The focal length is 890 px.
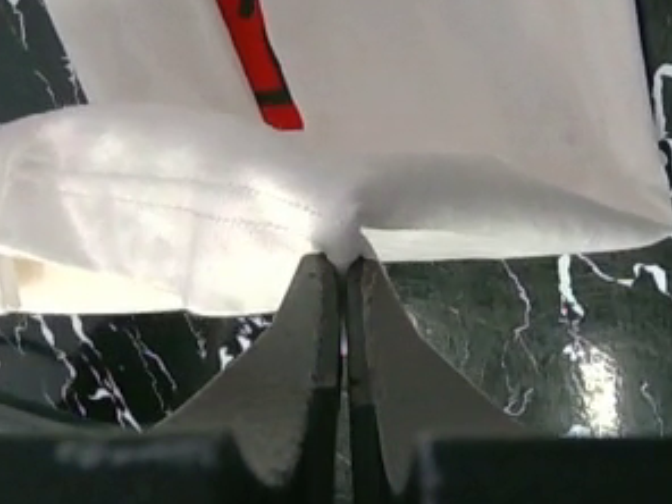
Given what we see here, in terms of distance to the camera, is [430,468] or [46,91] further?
[46,91]

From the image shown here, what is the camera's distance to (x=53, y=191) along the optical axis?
0.217m

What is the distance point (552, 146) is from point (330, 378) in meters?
0.202

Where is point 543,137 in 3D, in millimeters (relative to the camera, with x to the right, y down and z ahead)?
(66, -37, 279)

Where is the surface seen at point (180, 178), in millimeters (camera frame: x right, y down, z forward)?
(-32, -15, 184)

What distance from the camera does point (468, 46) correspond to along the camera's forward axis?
277 mm

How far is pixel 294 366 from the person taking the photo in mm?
97

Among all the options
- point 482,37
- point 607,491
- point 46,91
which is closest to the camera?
point 607,491

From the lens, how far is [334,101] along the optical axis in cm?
30.9

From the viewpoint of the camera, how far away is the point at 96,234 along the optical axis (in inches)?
7.95

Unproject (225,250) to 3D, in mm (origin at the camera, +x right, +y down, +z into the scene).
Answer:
(-21, -1, 171)

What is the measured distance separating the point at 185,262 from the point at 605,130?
0.483 ft

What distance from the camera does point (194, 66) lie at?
12.95 inches

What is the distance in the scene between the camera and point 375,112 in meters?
0.304

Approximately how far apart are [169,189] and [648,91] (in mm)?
149

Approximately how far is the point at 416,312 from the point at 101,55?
0.162 meters

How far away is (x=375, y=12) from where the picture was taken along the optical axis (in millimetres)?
280

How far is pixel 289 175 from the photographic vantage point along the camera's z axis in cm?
16.2

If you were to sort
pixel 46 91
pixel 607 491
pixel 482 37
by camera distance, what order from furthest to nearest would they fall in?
pixel 46 91
pixel 482 37
pixel 607 491

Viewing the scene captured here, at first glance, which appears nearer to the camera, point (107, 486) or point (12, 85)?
point (107, 486)

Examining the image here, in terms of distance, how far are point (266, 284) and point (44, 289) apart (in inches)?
3.52

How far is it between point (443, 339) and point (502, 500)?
1.074ft
